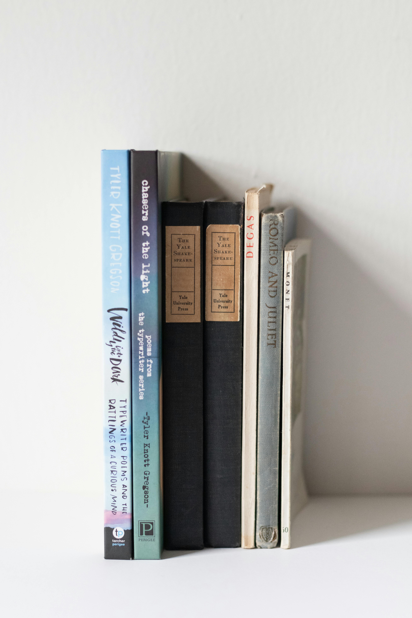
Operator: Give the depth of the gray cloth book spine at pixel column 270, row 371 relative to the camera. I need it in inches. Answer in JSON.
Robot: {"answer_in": 15.4}
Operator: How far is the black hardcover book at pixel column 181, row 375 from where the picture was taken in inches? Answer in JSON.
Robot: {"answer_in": 15.5}
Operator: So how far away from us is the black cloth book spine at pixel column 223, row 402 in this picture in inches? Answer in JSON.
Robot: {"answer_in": 15.7}
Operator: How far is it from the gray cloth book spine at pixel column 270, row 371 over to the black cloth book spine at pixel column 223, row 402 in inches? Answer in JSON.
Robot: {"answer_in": 1.1}
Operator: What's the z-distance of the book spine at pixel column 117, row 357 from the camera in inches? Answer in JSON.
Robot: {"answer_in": 15.2}
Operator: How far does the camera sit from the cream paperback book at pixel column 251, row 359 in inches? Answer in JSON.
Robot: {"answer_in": 15.4}
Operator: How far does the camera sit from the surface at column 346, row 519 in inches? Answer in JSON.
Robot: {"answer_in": 17.2}
